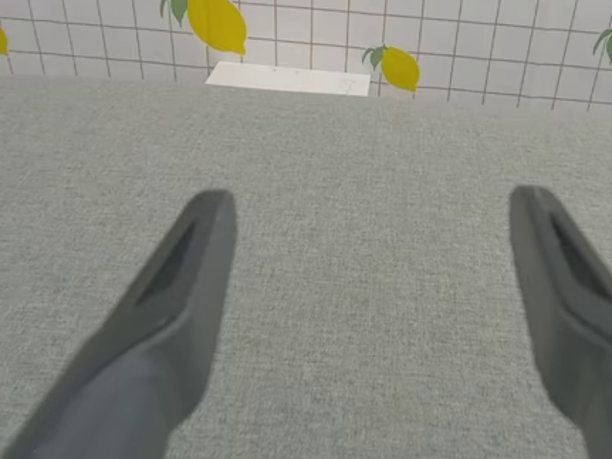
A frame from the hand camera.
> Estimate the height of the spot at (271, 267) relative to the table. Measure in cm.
around 0.0 centimetres
